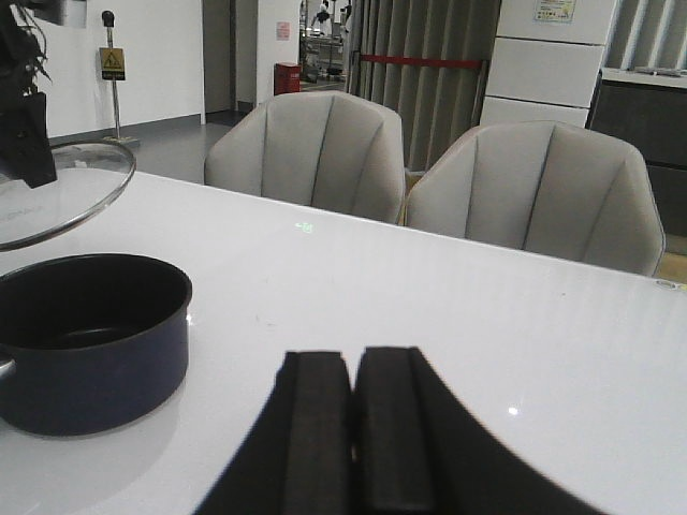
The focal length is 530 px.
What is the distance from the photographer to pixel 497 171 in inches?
45.06

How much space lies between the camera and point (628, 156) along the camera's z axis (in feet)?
3.454

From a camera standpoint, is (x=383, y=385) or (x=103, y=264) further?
(x=103, y=264)

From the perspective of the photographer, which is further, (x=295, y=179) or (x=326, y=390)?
(x=295, y=179)

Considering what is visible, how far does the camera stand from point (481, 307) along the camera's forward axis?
0.678 m

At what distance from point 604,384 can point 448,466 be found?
0.548 metres

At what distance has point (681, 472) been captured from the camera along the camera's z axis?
1.436 ft

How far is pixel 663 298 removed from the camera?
0.742 m

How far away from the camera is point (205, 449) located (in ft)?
1.362

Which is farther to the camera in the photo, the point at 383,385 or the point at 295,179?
the point at 295,179

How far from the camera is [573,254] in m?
1.083

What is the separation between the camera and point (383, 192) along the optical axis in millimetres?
1140

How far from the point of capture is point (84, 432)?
1.354ft

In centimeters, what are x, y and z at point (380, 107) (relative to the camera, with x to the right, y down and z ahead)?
(9.5, -32.6, 125.7)

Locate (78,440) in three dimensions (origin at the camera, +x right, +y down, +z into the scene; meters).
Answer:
(-0.202, 0.151, 0.411)

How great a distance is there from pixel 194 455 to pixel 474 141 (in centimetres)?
93.1

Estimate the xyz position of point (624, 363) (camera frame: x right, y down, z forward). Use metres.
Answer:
(0.311, 0.129, 0.584)

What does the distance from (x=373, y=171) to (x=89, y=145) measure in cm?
74.4

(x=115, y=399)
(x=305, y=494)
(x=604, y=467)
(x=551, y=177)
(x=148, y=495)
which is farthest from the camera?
(x=551, y=177)

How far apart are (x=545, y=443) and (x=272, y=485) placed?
451mm

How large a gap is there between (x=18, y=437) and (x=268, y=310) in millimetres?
280

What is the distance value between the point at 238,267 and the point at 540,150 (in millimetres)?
739

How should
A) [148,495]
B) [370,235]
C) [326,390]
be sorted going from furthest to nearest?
[370,235]
[148,495]
[326,390]
